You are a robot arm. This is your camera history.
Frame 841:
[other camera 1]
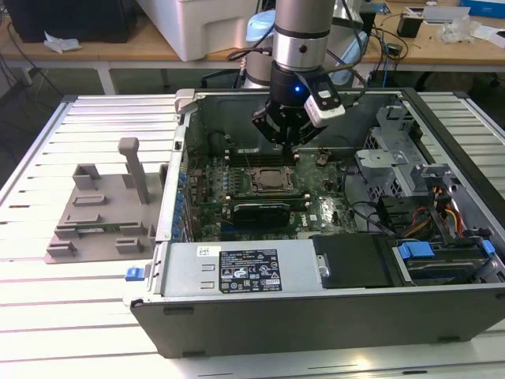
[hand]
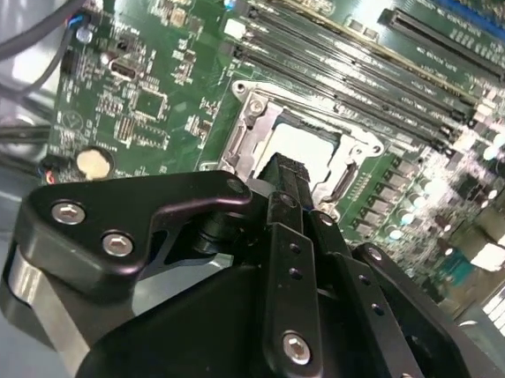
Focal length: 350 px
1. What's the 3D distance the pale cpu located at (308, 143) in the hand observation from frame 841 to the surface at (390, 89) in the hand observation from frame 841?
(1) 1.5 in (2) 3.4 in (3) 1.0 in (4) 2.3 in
4
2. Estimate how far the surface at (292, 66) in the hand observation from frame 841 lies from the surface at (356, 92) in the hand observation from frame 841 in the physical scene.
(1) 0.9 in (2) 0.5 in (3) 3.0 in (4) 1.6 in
4
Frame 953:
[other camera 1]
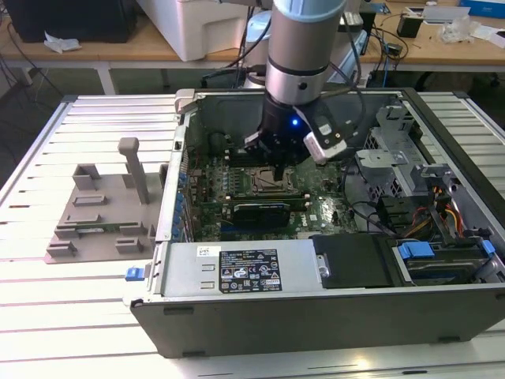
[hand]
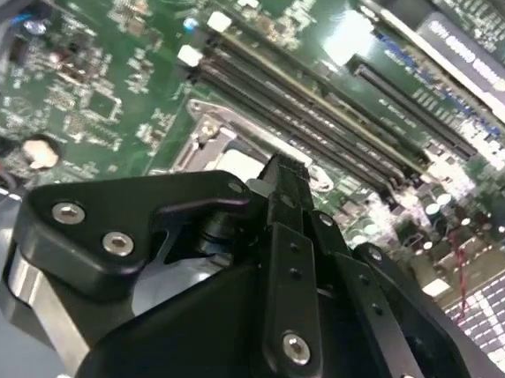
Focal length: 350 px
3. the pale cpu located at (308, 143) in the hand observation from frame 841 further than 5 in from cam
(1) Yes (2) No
1
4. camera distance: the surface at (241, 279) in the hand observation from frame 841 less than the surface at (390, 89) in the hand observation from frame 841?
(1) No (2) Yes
2
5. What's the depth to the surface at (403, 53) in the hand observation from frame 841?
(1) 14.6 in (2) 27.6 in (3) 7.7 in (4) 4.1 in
3
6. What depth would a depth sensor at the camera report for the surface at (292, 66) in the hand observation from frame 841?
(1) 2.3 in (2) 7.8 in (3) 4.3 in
2
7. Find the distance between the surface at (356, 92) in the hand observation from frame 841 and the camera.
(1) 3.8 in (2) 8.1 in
2
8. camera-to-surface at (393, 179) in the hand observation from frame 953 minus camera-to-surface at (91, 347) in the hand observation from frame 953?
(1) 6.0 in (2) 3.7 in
1
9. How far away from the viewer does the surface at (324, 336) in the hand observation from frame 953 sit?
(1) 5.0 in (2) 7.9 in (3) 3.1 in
3
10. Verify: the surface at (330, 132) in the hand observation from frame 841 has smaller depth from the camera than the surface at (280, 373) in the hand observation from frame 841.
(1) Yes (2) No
2
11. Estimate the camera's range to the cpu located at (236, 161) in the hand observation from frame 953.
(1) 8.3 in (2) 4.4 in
1
